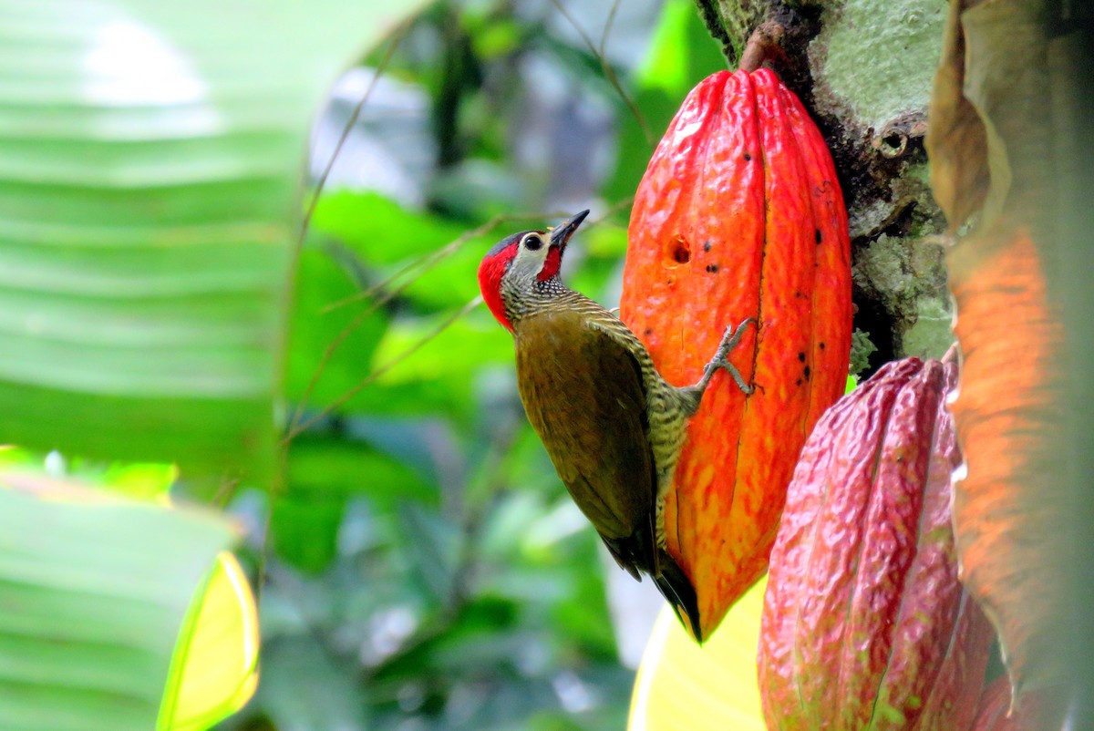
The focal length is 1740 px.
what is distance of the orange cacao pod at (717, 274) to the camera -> 67.0 cm
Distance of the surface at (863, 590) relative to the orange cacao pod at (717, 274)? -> 14.3 cm
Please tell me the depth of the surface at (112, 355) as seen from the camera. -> 48.5 cm
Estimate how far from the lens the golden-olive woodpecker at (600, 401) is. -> 80.3 cm
